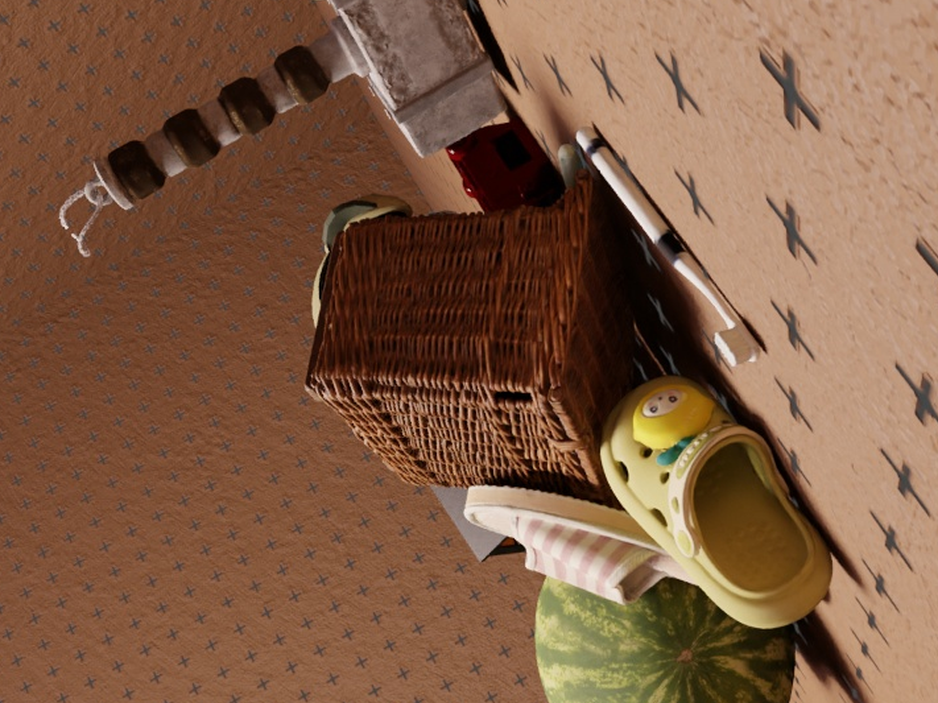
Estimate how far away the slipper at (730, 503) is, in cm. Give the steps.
Edge pixels: (620, 401), (818, 605)
Real span across the view ≈ 17.2 cm
Span in the image = √((818 − 620)² + (605 − 401)²) = 284 px
Focal length ≈ 1210 px
Distance from the camera = focal length × real span ÷ span in the image = 1210 × 17.2 ÷ 284 = 73.3 cm
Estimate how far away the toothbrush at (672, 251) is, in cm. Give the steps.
Edge pixels: (587, 126), (746, 363)
Real span across the view ≈ 15.2 cm
Span in the image = √((746 − 587)² + (363 − 126)²) = 285 px
Distance from the camera = focal length × real span ÷ span in the image = 1210 × 15.2 ÷ 285 = 64.5 cm
